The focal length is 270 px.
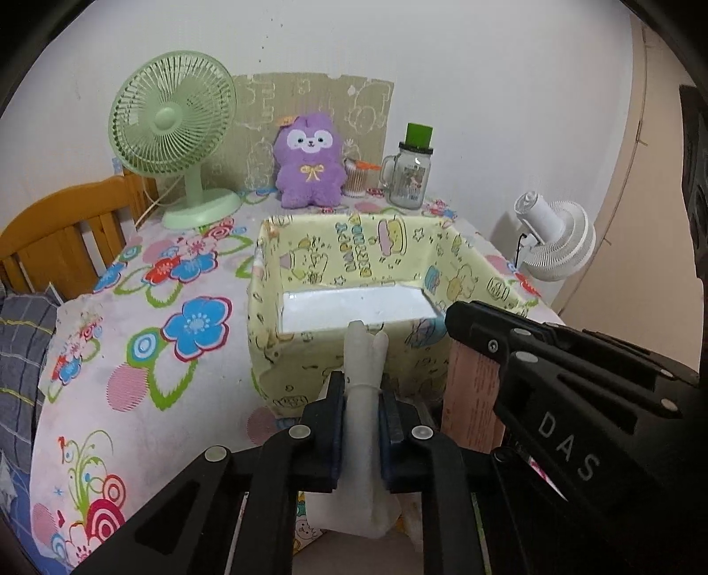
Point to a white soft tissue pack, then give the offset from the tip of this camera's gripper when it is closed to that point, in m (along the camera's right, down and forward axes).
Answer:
(363,425), offset (0.002, 0.006, -0.040)

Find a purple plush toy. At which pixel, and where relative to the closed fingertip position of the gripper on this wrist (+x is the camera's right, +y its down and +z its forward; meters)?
(309, 168), offset (-0.087, -0.296, 0.324)

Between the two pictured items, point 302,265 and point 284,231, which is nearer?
point 284,231

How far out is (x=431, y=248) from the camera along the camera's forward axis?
0.971 feet

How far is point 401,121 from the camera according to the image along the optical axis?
531mm

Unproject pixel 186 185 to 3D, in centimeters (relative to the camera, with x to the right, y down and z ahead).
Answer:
(-32.4, -23.6, 40.6)

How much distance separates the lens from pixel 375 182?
570 millimetres

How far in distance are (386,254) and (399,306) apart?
6.0 centimetres

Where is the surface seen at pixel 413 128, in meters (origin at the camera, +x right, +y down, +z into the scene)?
(0.110, -0.354, 0.440)

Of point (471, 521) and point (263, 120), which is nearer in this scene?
point (471, 521)

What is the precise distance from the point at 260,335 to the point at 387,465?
0.090m

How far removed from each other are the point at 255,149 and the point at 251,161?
0.098ft

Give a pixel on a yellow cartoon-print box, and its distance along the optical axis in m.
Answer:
[306, 362], 0.141 m

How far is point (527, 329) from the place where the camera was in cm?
9.2

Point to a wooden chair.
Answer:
(57, 235)

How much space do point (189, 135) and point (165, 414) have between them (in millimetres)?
369

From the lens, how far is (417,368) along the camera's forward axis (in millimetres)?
180

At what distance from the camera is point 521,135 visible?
58.3 centimetres

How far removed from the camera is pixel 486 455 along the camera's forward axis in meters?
0.068

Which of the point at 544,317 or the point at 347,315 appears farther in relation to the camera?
the point at 544,317

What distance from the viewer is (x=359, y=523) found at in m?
0.075

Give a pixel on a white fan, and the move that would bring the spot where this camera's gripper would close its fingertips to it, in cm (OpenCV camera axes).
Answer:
(553, 238), offset (57.7, -24.2, 49.7)
